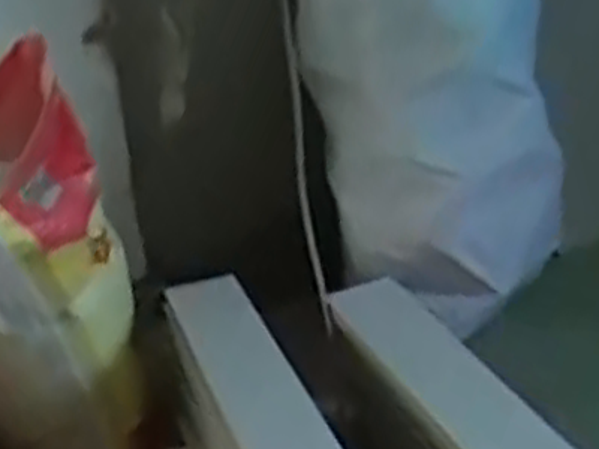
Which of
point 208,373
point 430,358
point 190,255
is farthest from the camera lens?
point 190,255

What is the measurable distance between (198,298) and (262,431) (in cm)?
19.2

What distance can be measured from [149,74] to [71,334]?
1.199 ft

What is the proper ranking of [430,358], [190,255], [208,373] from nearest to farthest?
[430,358], [208,373], [190,255]

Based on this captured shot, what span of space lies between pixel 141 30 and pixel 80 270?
398 millimetres

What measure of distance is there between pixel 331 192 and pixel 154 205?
254mm

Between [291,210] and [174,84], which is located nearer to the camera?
[291,210]

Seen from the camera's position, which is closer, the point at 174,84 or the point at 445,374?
the point at 445,374

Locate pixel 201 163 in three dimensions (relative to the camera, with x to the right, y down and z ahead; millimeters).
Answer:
(-130, -80, 1438)

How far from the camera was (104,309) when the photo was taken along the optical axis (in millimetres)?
1361

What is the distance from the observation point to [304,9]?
144.9cm

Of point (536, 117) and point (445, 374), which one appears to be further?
point (536, 117)

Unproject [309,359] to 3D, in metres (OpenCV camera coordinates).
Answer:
(0.012, 0.171, 1.357)

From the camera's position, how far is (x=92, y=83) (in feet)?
4.758

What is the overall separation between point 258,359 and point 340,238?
0.319 metres

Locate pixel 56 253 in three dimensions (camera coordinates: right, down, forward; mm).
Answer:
(-287, 35, 1275)

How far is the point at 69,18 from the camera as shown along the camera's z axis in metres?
1.388

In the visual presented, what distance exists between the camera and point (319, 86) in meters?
1.506

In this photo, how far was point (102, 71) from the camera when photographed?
145.0 cm

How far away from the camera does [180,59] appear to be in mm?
1497

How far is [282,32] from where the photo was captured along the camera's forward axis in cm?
124.1

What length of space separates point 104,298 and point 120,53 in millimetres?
332

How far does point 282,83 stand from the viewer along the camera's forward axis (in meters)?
1.260
